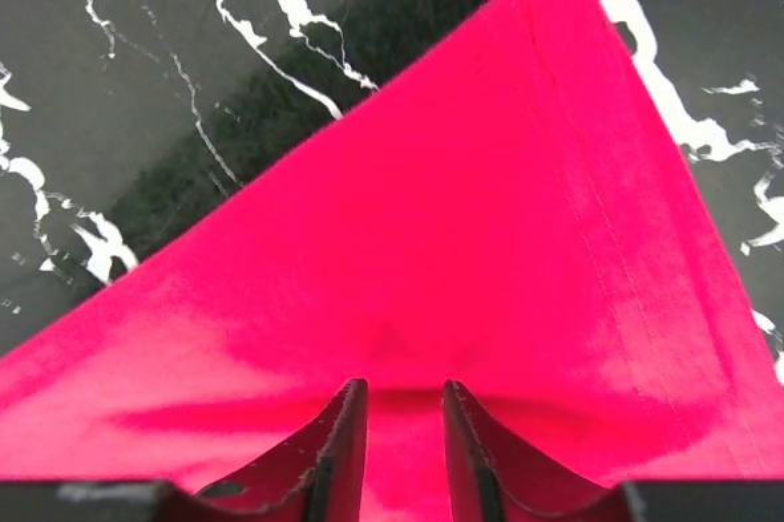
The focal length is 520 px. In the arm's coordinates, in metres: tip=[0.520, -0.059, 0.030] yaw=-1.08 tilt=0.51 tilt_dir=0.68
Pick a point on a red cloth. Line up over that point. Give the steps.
Red cloth: pixel (497, 229)
Going straight down, the gripper lands at: (407, 372)
Error right in the image ~ 0.025 m
Error up in the image ~ 0.045 m
Image right, in the arm's axes = (cos(yaw), sin(yaw)) = (cos(-1.08), sin(-1.08)) = (0.471, -0.882)
Image up, in the arm's axes = (-sin(yaw), cos(yaw)) = (0.882, 0.471)
Move = error right * image right + error up * image up = 0.025 * (0.471, -0.882) + 0.045 * (0.882, 0.471) = (0.051, -0.001) m
Target = tip + move = (0.520, -0.059) + (0.051, -0.001) = (0.571, -0.060) m
Distance to move = sqrt(0.051**2 + (-0.001)**2) = 0.051 m
Lined up before the move (within 0.02 m)? 0.051 >= 0.02, so no
